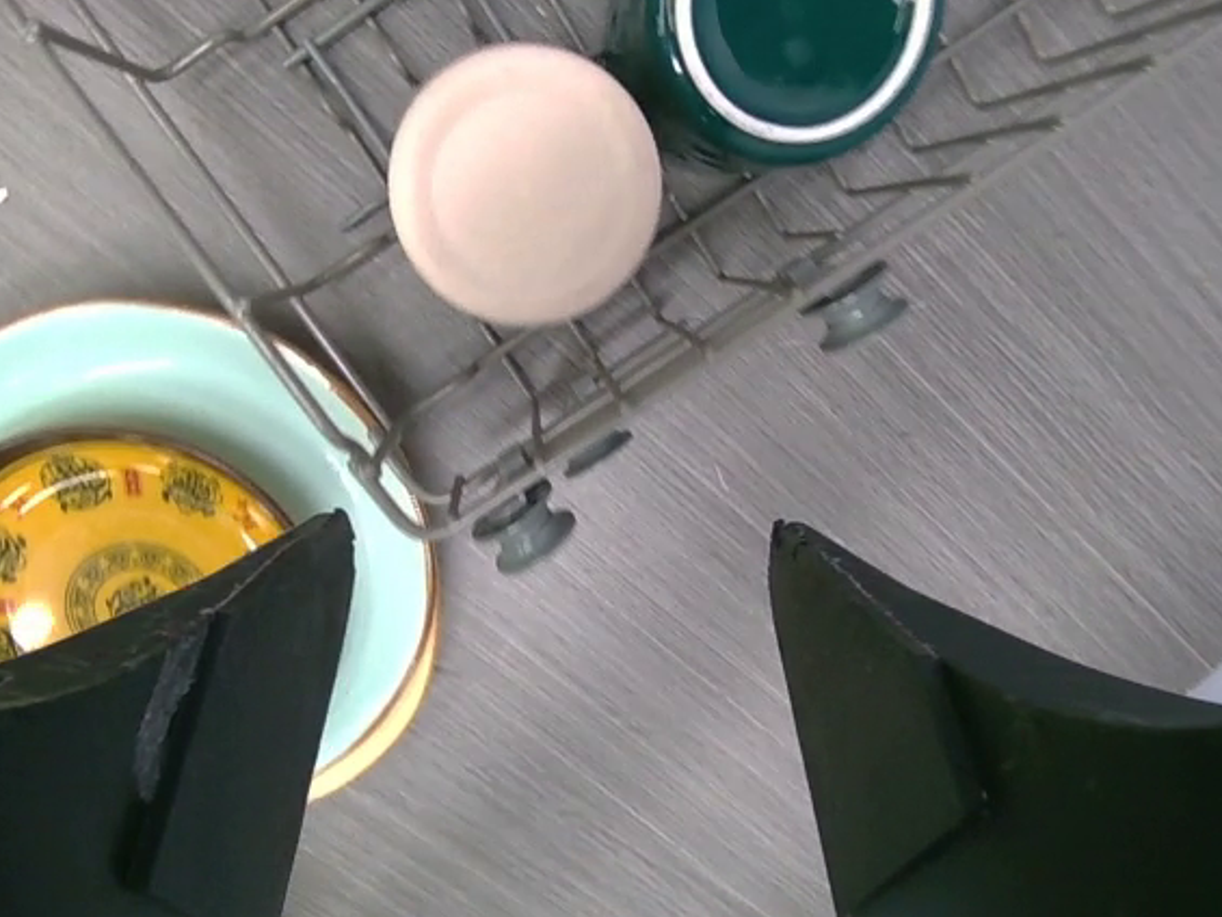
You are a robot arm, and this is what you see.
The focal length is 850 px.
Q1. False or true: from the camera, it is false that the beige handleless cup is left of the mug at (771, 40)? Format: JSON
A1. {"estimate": "false"}

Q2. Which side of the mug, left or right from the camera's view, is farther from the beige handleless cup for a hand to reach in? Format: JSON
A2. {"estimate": "right"}

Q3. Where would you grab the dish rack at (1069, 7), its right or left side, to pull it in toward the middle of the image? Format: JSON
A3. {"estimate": "left"}

